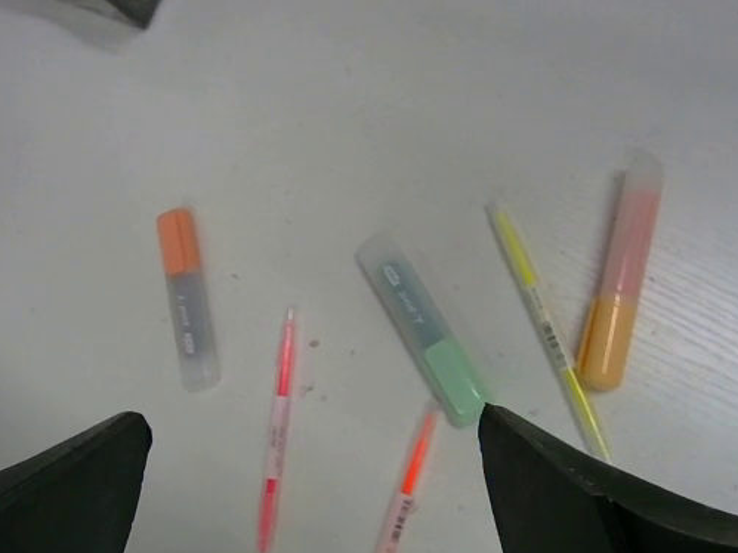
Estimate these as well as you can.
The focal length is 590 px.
direct distance the orange-tipped marker at x=400, y=506–the thin pale yellow pen at x=512, y=243: 15.6cm
length estimate for the orange-capped highlighter at x=611, y=321: 12.4cm
which nearer the orange-capped highlighter at x=611, y=321 vs the slim pink-red pen at x=278, y=425: the orange-capped highlighter
true width of the orange-capped highlighter at x=611, y=321: 1.9cm
